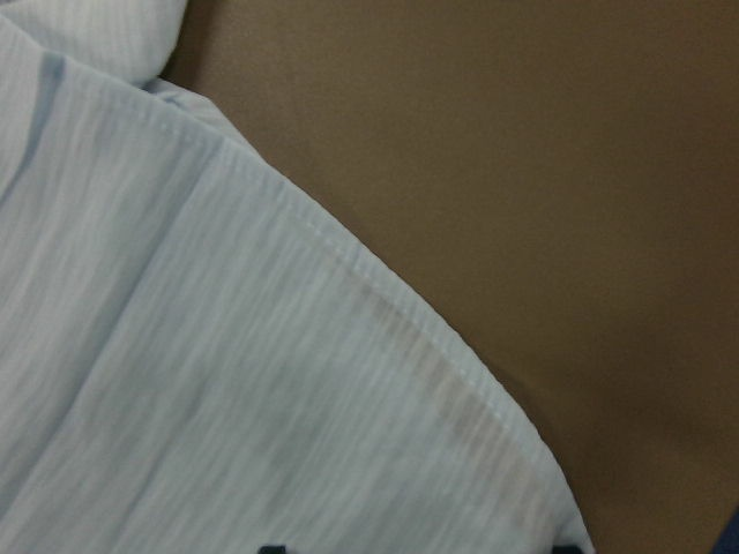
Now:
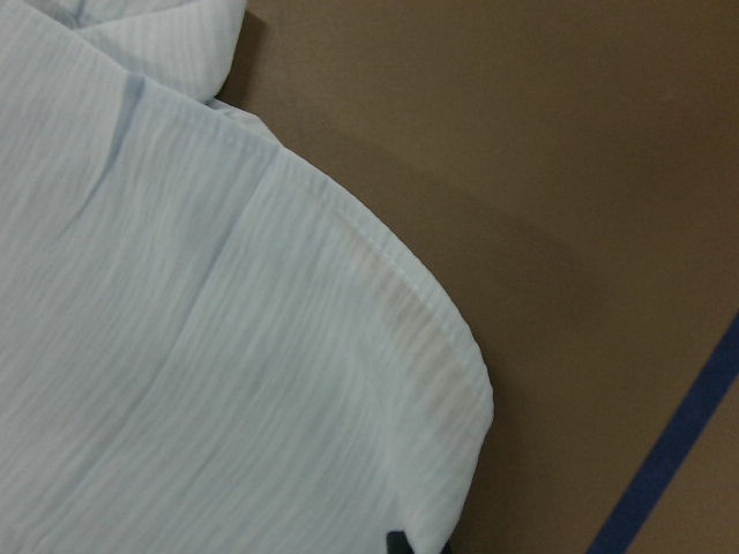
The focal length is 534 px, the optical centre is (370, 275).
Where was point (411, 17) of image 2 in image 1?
out of view
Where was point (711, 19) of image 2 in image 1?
out of view
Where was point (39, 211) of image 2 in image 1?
out of view
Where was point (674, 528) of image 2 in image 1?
out of view
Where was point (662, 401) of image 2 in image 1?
out of view
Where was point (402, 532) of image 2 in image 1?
out of view
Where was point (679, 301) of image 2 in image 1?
out of view
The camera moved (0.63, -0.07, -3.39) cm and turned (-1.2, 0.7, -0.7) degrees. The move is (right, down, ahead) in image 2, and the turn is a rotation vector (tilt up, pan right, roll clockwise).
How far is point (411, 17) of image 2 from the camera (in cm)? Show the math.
Same point in image 1: out of view, so can't triangulate
Estimated depth ≈ 19.1 cm
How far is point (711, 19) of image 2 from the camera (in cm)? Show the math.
Same point in image 1: out of view, so can't triangulate
Estimated depth ≈ 18.0 cm
